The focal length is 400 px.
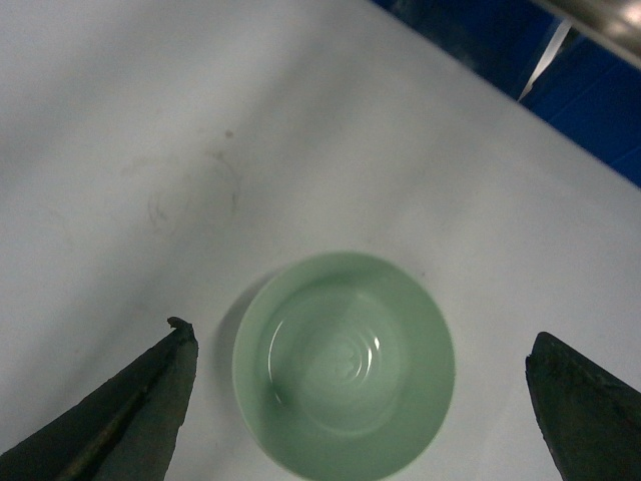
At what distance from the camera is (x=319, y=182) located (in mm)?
284

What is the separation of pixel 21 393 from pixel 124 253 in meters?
0.094

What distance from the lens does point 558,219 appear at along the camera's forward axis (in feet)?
1.006

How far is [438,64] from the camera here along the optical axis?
32.9cm

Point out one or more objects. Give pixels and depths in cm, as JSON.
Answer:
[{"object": "green bowl", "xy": [343, 364], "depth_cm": 25.3}]

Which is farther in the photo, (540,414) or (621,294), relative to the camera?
(621,294)

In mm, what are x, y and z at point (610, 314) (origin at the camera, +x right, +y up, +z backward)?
(207, -48, -293)

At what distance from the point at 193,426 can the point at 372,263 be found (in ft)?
0.460

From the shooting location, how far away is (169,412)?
0.084 meters

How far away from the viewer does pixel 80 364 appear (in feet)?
0.752

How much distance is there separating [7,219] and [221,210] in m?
0.130

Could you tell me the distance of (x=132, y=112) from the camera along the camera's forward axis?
0.277 meters

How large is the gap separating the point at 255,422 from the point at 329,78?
249mm

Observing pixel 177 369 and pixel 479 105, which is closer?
pixel 177 369

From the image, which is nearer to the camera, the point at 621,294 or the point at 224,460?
the point at 224,460

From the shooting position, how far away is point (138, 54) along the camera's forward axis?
290 mm

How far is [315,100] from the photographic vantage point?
30.2 centimetres

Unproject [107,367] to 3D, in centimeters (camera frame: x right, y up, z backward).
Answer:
(-13.0, -6.9, -23.1)
